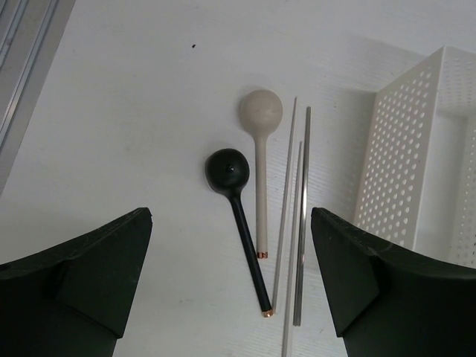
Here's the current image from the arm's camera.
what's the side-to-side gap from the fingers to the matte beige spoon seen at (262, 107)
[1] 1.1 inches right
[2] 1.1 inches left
[1]

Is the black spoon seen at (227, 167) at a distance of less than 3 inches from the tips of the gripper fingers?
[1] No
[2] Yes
[1]

